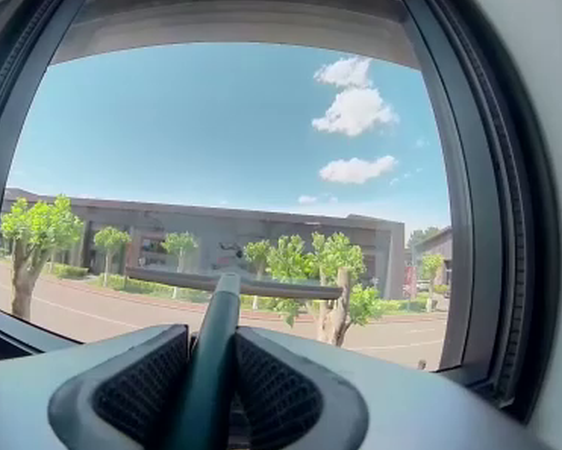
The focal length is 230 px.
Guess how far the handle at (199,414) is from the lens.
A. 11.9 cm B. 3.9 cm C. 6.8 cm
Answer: C. 6.8 cm
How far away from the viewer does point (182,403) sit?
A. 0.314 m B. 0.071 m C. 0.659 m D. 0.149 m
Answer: B. 0.071 m
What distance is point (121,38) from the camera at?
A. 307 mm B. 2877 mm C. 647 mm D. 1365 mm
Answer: A. 307 mm
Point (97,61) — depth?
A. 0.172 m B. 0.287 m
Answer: B. 0.287 m
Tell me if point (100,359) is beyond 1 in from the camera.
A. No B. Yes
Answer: B. Yes
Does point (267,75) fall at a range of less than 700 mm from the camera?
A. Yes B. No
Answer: A. Yes
